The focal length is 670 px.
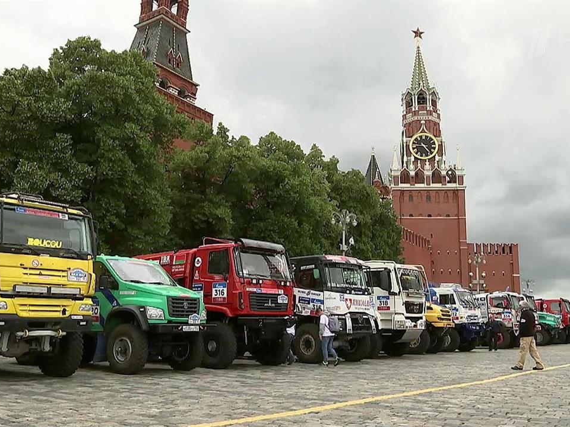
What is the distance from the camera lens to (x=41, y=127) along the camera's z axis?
24.1 metres

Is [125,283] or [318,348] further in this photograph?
[318,348]

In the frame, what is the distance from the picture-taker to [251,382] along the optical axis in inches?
497

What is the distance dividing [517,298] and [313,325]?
17502 millimetres

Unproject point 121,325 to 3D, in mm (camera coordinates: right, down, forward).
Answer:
(-3381, 2327, 13668)

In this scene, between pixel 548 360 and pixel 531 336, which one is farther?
pixel 548 360

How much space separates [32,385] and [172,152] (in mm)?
20044

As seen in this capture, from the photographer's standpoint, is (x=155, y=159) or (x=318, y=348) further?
(x=155, y=159)

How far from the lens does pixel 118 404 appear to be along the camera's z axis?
30.3ft

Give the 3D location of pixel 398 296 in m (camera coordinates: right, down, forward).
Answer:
(3.44, 2.52, 20.54)

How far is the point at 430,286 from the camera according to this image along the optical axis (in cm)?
2758

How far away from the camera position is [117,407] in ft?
29.5

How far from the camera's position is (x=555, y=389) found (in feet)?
41.1

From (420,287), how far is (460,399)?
11243mm

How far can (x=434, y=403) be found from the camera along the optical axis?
32.8 ft

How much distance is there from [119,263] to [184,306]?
1.95 meters

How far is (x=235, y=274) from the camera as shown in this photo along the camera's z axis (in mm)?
15857

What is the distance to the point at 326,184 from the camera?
138 feet

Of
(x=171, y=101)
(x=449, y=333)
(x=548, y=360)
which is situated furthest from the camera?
(x=171, y=101)

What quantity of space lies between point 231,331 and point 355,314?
4.32m

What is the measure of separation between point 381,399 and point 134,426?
4261 mm

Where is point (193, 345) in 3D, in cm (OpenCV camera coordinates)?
(-201, 290, 1458)

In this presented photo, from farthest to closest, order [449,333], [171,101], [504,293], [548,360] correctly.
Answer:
[171,101] → [504,293] → [449,333] → [548,360]
